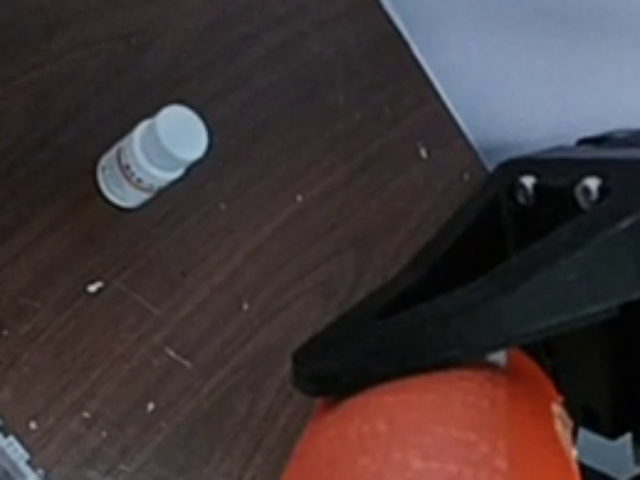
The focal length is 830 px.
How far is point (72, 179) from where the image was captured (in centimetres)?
41.2

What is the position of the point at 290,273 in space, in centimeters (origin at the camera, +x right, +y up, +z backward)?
(-1.8, -2.0, -49.5)

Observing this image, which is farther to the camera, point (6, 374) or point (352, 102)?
point (352, 102)

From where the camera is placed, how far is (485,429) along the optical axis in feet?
0.37

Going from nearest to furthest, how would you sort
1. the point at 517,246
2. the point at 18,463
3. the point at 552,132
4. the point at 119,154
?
the point at 517,246, the point at 18,463, the point at 119,154, the point at 552,132

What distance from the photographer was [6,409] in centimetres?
34.9

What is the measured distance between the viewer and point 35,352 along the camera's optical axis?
1.206 feet

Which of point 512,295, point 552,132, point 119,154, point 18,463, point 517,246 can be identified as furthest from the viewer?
point 552,132

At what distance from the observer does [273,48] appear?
54.8cm

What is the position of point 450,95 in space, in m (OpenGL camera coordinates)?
(0.115, 0.130, -0.733)

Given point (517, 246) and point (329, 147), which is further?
point (329, 147)

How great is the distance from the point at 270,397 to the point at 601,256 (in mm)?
338

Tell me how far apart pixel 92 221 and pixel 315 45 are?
0.23 meters

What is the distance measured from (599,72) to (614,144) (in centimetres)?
53.6

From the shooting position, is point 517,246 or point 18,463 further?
point 18,463

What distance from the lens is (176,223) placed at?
44.9cm

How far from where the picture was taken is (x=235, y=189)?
0.49 m

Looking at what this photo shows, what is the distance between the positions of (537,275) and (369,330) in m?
0.03

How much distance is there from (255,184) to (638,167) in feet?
1.22

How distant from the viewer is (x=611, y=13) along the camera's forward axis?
0.63 meters

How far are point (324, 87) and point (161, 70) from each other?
5.39 inches

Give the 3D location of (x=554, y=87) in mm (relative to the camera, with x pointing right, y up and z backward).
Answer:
(196, 133, -683)

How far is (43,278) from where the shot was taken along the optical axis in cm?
38.4
